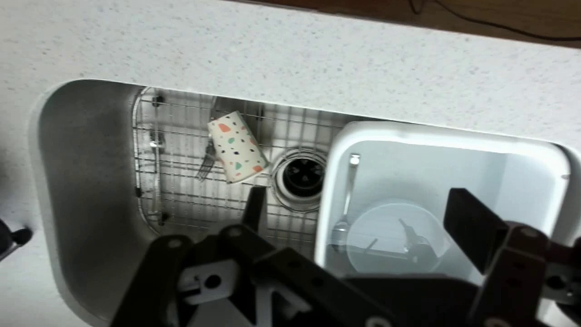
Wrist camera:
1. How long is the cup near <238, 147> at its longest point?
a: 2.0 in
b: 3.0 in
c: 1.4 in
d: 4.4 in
d
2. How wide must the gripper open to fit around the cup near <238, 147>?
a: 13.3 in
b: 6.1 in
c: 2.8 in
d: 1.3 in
c
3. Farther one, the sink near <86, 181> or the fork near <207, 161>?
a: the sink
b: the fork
b
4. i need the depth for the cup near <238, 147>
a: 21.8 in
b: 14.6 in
a
